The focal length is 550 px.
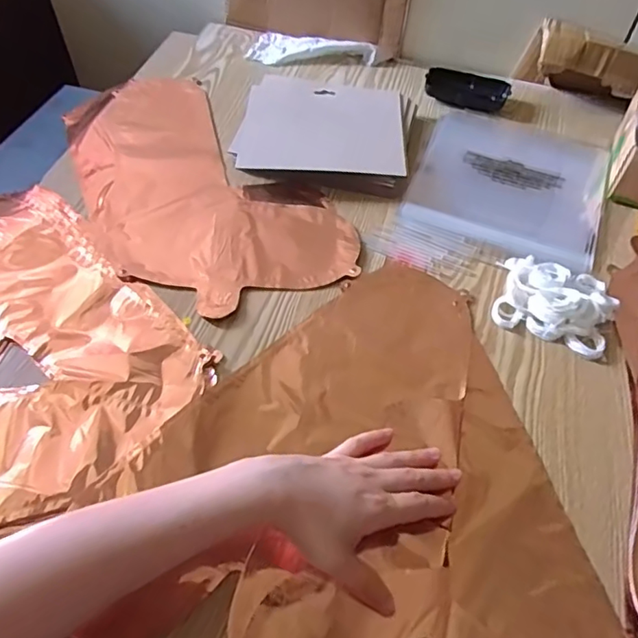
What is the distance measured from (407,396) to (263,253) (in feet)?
0.690

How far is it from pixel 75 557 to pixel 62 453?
0.130 meters

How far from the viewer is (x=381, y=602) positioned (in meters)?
0.390

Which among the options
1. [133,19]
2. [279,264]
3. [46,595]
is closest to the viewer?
[46,595]

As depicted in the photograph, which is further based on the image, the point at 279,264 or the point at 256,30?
the point at 256,30

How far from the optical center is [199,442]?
444 mm

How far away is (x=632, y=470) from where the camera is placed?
17.84 inches

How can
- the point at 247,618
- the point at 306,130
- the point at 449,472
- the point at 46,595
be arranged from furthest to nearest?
1. the point at 306,130
2. the point at 449,472
3. the point at 247,618
4. the point at 46,595

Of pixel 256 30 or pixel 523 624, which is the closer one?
pixel 523 624

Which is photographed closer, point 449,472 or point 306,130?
point 449,472

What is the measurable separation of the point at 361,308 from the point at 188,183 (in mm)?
268

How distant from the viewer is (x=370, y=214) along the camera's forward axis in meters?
0.614

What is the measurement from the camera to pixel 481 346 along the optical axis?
516 mm

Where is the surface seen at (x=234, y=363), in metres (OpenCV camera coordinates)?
(-0.077, 0.039, 0.496)

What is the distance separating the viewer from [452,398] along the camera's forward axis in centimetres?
48.3

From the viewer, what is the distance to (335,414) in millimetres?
472

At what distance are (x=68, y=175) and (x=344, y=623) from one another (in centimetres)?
55.7

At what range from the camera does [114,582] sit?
0.339 meters

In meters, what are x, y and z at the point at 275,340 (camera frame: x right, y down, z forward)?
(-0.042, 0.019, 0.514)

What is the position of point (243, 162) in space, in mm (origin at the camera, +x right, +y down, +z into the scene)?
(-88, -183, 621)

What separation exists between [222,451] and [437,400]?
18.5 cm

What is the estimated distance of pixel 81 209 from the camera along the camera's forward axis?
0.608 meters

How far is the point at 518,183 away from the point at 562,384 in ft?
0.865
